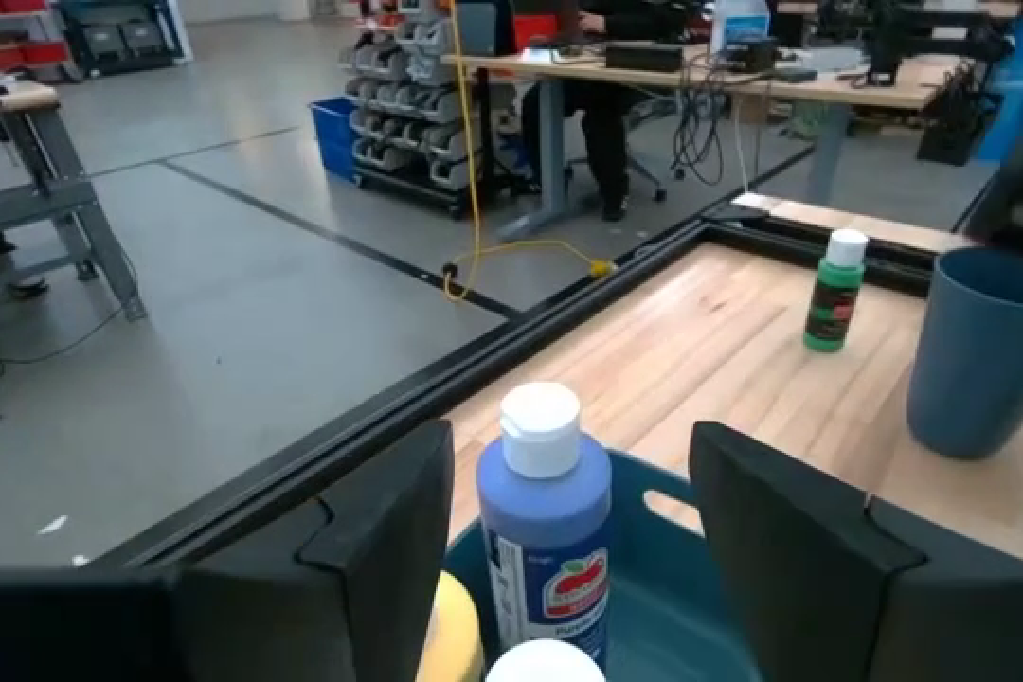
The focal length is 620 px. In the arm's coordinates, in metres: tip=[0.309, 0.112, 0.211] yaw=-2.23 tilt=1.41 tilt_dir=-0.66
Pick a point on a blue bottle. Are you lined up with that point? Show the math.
Blue bottle: pixel (544, 512)
Where the gripper would land if it went straight down: (567, 647)
Error right in the image ≈ -0.003 m
Error up in the image ≈ 0.065 m
Image right, in the arm's axes = (cos(yaw), sin(yaw)) = (cos(-2.23), sin(-2.23)) = (-0.612, -0.790)
Image up, in the arm's axes = (-sin(yaw), cos(yaw)) = (0.790, -0.612)
Move = error right × image right + error up × image up = -0.003 × (-0.612, -0.790) + 0.065 × (0.790, -0.612) = (0.053, -0.037) m
Goal = tip + move = (0.309, 0.112) + (0.053, -0.037) = (0.362, 0.075) m
Length of the move = √(0.053² + (-0.037)²) = 0.065 m
Lined up (within 0.02 m)? 0.065 ≥ 0.02, so no
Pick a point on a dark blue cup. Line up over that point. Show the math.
Dark blue cup: pixel (999, 351)
Where the gripper would land if it went straight down: (567, 647)
Error right in the image ≈ 0.263 m
Error up in the image ≈ 0.218 m
Image right, in the arm's axes = (cos(yaw), sin(yaw)) = (cos(-2.23), sin(-2.23)) = (-0.612, -0.790)
Image up, in the arm's axes = (-sin(yaw), cos(yaw)) = (0.790, -0.612)
Move = error right × image right + error up × image up = 0.263 × (-0.612, -0.790) + 0.218 × (0.790, -0.612) = (0.011, -0.341) m
Goal = tip + move = (0.309, 0.112) + (0.011, -0.341) = (0.320, -0.229) m
Length of the move = √(0.011² + (-0.341)²) = 0.341 m
Already lined up (within 0.02 m)? 0.341 ≥ 0.02, so no
